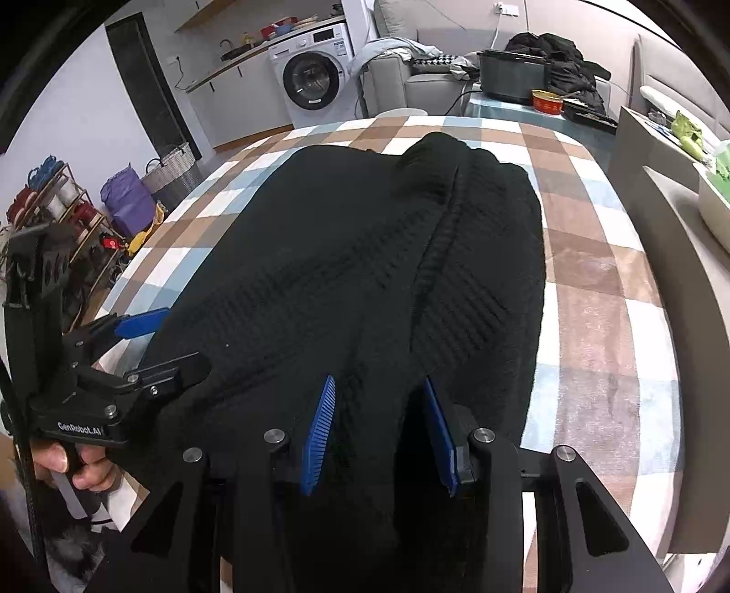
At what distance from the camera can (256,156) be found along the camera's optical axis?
1.585ft

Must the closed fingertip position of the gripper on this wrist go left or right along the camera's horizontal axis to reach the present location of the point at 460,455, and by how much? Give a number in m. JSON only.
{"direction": "right", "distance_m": 0.021}

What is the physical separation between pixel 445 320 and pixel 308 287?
3.49 inches

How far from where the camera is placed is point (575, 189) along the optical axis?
243 mm

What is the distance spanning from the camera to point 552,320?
6.49 inches

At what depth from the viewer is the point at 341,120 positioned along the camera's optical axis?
1853mm

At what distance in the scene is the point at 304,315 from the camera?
0.537 ft

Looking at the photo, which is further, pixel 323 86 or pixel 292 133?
pixel 323 86

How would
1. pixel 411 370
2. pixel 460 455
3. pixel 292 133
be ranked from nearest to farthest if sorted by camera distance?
pixel 460 455 → pixel 411 370 → pixel 292 133

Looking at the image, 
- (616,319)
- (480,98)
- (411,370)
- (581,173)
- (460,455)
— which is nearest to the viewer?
(460,455)

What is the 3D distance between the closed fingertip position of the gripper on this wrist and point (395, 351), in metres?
0.021

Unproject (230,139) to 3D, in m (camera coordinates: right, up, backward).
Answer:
(-1.664, 1.989, -2.392)

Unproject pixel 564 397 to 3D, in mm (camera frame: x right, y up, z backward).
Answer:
(112, -49, -136)

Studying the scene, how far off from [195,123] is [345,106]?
6.837 feet

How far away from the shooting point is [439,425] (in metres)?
0.081

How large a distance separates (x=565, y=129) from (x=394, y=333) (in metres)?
1.078

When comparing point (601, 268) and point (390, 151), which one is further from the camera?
point (390, 151)

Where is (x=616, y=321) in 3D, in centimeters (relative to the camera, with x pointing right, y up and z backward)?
(17.8, -0.5, -15.2)

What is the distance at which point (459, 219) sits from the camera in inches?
7.02

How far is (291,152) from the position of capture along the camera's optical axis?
0.443 metres

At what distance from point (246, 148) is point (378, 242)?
2.032 ft

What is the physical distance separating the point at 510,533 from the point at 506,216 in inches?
7.51

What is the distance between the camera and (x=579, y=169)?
0.269m

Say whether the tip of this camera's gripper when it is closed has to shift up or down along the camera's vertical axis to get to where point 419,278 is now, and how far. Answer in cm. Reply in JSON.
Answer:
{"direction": "up", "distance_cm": 5.7}

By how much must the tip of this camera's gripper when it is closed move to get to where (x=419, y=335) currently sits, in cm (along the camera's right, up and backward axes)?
(1.9, 2.7, -0.8)

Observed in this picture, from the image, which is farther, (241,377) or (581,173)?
(581,173)

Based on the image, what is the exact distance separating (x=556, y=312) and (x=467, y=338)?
89 mm
